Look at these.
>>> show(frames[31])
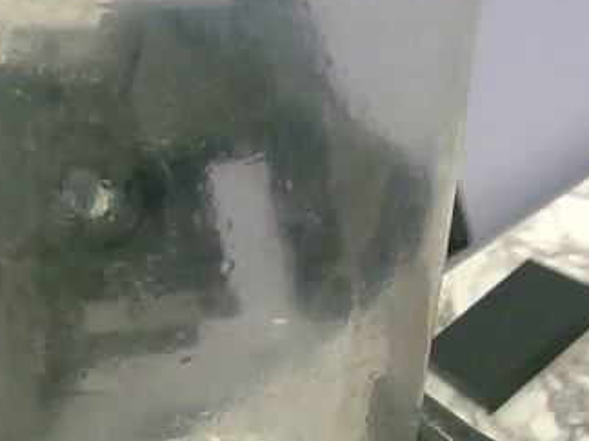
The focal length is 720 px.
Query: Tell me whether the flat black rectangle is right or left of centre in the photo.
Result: right
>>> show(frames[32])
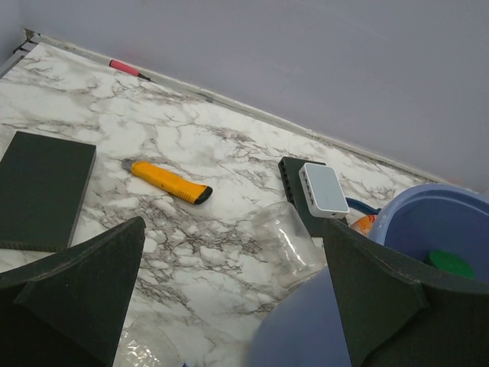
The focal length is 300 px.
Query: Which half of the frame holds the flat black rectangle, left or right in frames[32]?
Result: left
